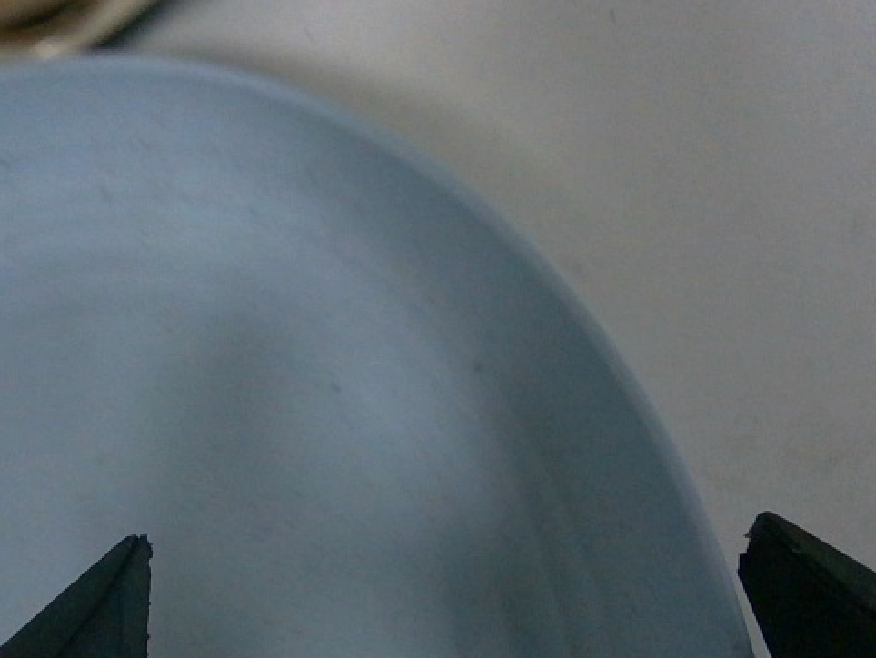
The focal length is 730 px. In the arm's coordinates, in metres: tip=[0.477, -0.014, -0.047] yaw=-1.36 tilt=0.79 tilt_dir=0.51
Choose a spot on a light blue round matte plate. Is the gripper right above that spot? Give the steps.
Light blue round matte plate: pixel (99, 300)
Where the gripper would land: (443, 540)
Error right in the image ≈ -0.068 m
Error up in the image ≈ 0.046 m
Image right, in the arm's axes = (cos(yaw), sin(yaw)) = (cos(-1.36), sin(-1.36)) = (0.209, -0.978)
Image up, in the arm's axes = (-sin(yaw), cos(yaw)) = (0.978, 0.209)
Move = error right × image right + error up × image up = -0.068 × (0.209, -0.978) + 0.046 × (0.978, 0.209) = (0.031, 0.076) m
New position = tip + move = (0.477, -0.014) + (0.031, 0.076) = (0.508, 0.062) m
Length of the move = √(0.031² + 0.076²) = 0.082 m
Lined up (within 0.02 m)? 0.082 ≥ 0.02, so no
